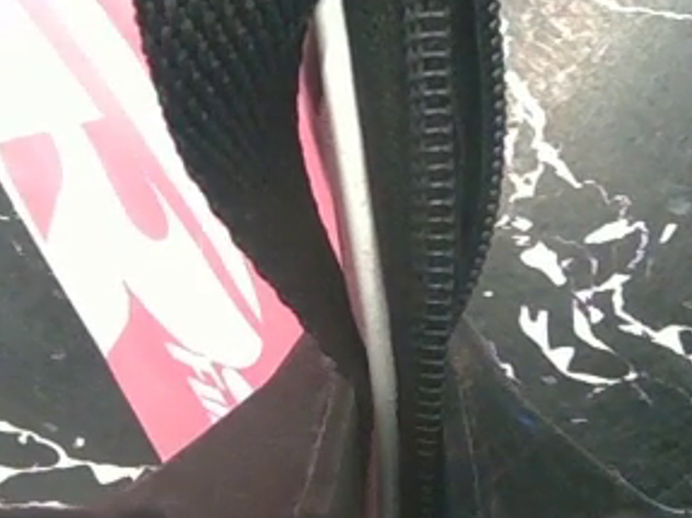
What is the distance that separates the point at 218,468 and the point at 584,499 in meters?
0.030

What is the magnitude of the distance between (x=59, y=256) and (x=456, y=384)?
0.187 metres

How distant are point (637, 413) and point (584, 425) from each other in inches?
0.63

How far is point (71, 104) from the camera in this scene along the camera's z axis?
0.265 m

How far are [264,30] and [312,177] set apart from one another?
17mm

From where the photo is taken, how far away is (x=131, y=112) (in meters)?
0.266

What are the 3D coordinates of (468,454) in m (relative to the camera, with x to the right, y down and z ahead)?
(0.011, 0.017, 0.091)

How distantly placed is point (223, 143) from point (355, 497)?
1.37 inches

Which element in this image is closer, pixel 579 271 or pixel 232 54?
pixel 232 54

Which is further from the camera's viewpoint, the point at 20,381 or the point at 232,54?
the point at 20,381

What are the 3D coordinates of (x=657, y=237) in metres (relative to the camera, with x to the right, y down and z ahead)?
(0.087, -0.006, 0.286)

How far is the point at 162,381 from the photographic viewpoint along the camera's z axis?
0.286m

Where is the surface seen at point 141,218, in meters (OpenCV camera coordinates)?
(-0.052, -0.011, 0.274)

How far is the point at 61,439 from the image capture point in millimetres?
288

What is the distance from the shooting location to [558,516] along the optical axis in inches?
2.99

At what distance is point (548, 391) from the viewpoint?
0.971 feet

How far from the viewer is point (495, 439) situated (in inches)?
3.70

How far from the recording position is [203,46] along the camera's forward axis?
0.088 meters

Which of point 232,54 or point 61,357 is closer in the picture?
point 232,54

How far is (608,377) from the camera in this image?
296 mm
